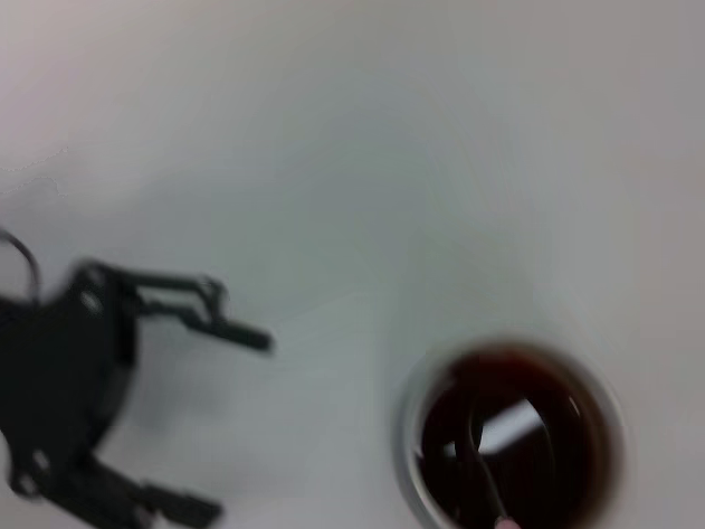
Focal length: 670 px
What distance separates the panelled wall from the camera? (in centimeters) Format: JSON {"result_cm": null}
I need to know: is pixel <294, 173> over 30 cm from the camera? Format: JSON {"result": true}
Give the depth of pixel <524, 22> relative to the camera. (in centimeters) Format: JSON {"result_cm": 38.0}
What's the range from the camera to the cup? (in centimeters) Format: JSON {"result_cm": 31.5}
